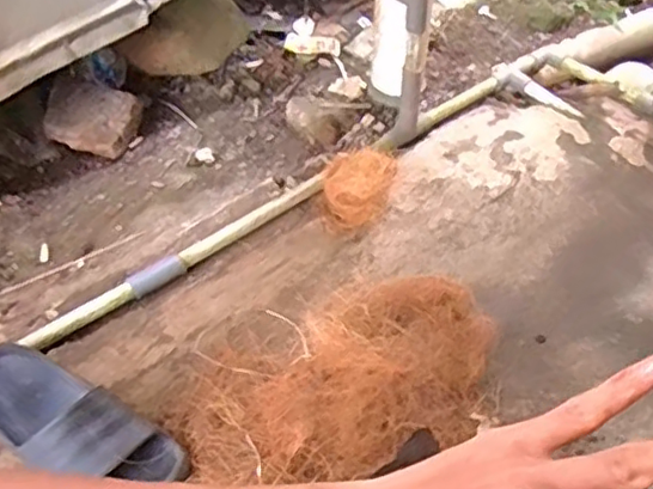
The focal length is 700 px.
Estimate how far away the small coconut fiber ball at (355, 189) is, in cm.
95.5
